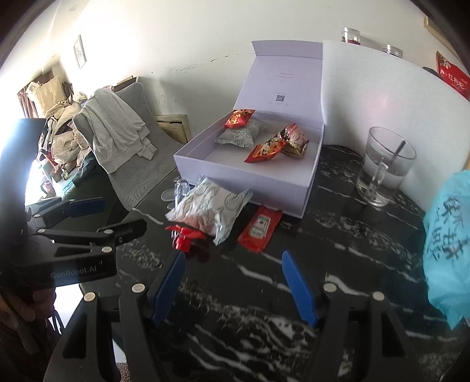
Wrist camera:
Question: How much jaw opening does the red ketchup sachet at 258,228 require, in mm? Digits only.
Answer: 35

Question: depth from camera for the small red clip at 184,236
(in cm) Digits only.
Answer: 22.4

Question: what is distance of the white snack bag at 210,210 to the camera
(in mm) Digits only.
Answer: 221

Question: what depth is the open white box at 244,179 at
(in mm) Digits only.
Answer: 248

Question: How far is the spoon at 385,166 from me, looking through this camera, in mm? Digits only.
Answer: 172

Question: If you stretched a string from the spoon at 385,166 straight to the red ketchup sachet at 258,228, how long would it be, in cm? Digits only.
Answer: 19.6

